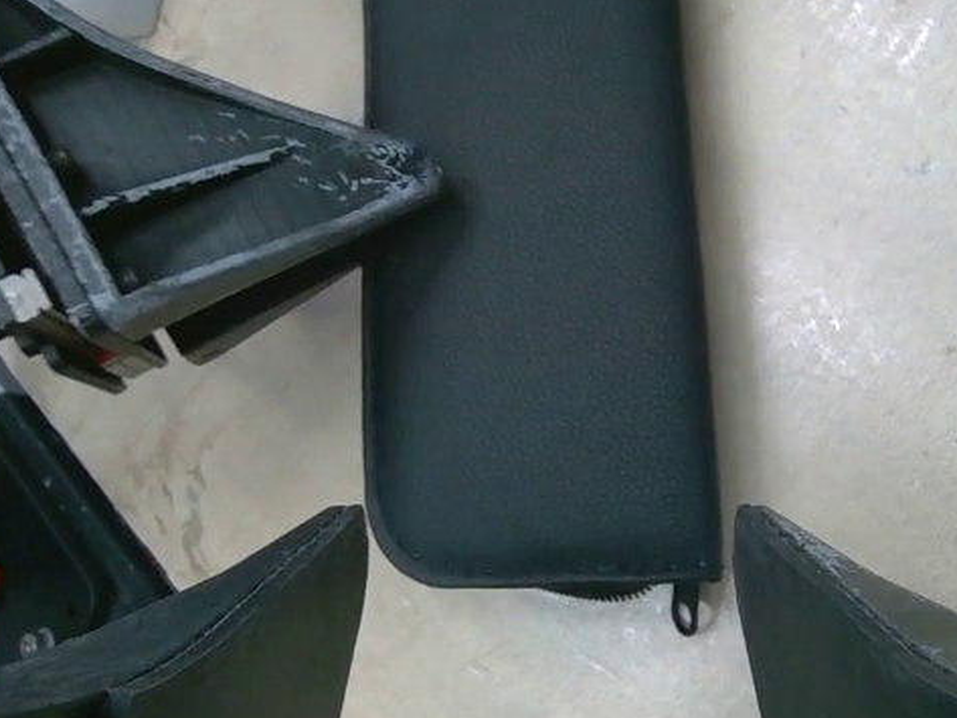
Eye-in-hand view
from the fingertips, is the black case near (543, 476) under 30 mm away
Nope.
